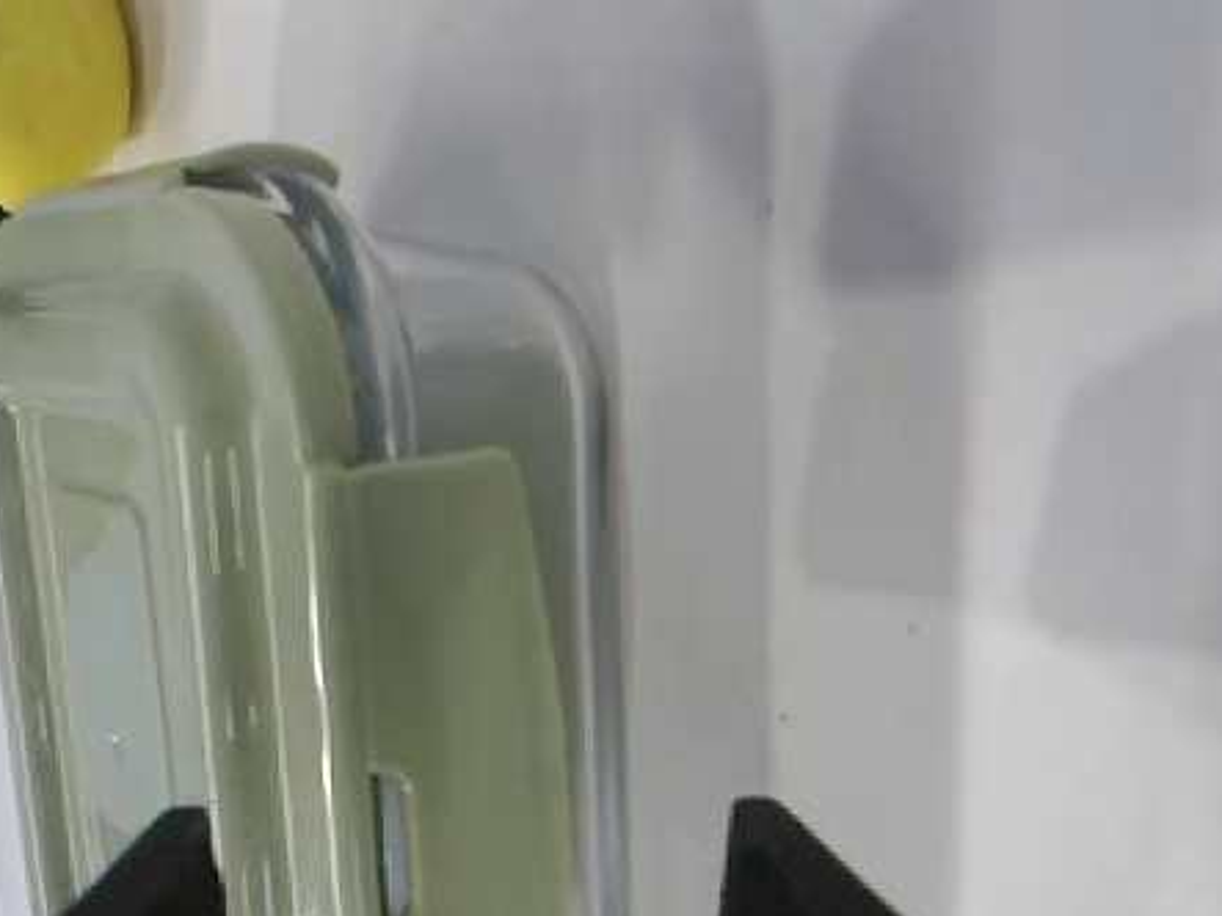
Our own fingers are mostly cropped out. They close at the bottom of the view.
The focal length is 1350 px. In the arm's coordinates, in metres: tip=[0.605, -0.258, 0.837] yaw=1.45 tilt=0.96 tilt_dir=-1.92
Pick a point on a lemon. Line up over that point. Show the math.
Lemon: at (4, 89)
Spot straight below the gripper: (862, 763)
Error right in the picture ≈ -0.171 m
Error up in the picture ≈ 0.088 m
Picture right, in the arm's axes = (cos(yaw), sin(yaw)) = (cos(1.45), sin(1.45)) = (0.121, 0.993)
Picture up, in the arm's axes = (-sin(yaw), cos(yaw)) = (-0.993, 0.121)
Move = error right × picture right + error up × picture up = -0.171 × (0.121, 0.993) + 0.088 × (-0.993, 0.121) = (-0.108, -0.159) m
New position = tip + move = (0.605, -0.258) + (-0.108, -0.159) = (0.497, -0.417) m
Length of the move = √((-0.108)² + (-0.159)²) = 0.192 m
Lined up before the move (within 0.02 m)? 0.192 ≥ 0.02, so no
